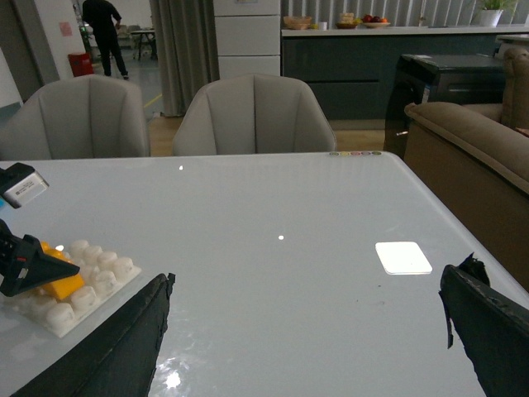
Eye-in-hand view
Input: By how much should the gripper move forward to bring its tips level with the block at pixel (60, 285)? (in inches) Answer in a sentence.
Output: The approach depth from the fingertips to the block at pixel (60, 285) is about 8.3 in.
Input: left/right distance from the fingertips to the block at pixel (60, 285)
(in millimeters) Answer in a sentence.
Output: Laterally, the block at pixel (60, 285) lies away from the gripper tips by 253 mm left.
